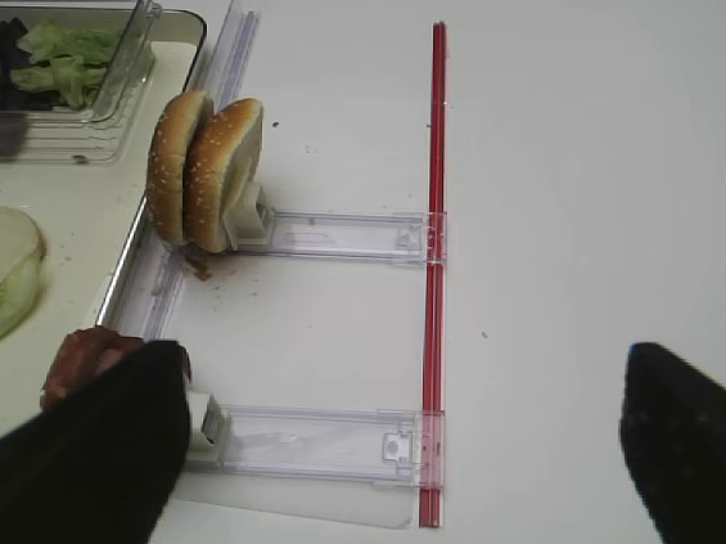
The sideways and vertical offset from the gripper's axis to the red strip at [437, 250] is 2.2cm to the right and 9.5cm down.
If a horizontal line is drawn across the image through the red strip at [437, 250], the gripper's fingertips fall below it.
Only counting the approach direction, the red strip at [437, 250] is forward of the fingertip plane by 26.8cm.
